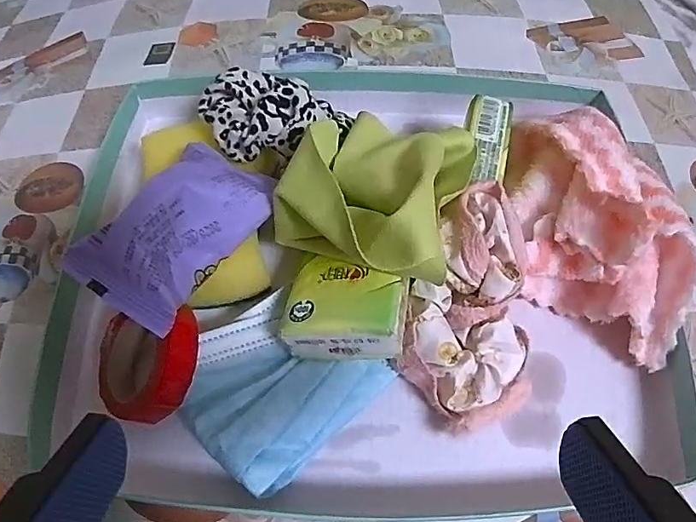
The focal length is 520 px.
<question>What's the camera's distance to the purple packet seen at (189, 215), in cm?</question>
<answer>Approx. 20.0cm.</answer>
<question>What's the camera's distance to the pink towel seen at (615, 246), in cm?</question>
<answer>Approx. 19.9cm.</answer>
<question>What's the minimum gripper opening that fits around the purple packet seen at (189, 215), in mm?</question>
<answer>Approx. 42mm.</answer>
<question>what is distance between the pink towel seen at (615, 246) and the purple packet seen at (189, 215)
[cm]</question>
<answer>Approx. 17.6cm.</answer>
